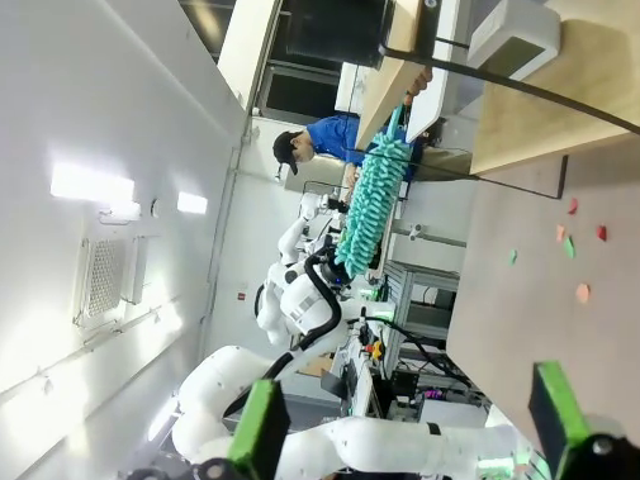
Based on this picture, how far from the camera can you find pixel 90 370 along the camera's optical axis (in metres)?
2.853

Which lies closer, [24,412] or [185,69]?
[24,412]

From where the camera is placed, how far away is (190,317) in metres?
5.339

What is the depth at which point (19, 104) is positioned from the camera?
1679 millimetres

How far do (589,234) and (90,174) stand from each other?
2.598m

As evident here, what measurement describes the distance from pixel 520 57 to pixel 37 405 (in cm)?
278.2

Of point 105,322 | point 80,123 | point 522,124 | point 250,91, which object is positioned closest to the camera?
point 522,124

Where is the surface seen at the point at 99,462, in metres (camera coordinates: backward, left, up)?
(-3.118, 1.796, -1.772)

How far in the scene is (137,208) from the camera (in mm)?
3178

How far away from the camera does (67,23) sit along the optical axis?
1831 mm

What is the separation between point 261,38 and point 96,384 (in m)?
4.684

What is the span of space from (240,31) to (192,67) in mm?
2440

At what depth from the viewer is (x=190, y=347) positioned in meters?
5.495

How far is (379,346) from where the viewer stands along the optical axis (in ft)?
7.480

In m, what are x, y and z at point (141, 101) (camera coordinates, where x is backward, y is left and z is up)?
(-2.921, 1.233, 0.949)

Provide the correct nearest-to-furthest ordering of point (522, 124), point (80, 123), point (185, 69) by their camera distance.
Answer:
1. point (522, 124)
2. point (80, 123)
3. point (185, 69)

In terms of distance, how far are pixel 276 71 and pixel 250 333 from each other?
3.586 metres

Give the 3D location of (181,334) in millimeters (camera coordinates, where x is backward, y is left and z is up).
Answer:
(-5106, 1607, -1090)

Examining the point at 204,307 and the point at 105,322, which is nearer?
the point at 105,322

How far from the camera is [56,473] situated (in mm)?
2416

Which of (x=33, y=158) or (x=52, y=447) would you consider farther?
(x=52, y=447)

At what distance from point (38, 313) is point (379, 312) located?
5.964 feet

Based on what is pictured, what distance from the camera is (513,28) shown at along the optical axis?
393 mm
